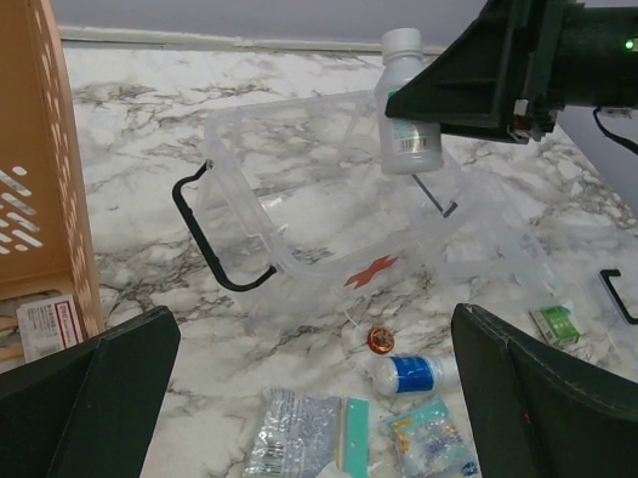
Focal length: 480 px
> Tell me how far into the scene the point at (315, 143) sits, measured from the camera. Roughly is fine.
The point at (315, 143) lies at roughly 0.59 m from the camera.
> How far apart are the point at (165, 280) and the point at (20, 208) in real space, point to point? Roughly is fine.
The distance separating the point at (165, 280) and the point at (20, 208) is roughly 0.14 m.
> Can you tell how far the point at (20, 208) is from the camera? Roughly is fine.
The camera is separated from the point at (20, 208) by 0.31 m.
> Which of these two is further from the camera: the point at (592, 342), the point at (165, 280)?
Comparing the point at (592, 342) with the point at (165, 280), the object at greater depth is the point at (592, 342).
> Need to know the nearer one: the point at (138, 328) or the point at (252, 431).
In the depth comparison of the point at (138, 328) and the point at (252, 431), the closer one is the point at (138, 328).
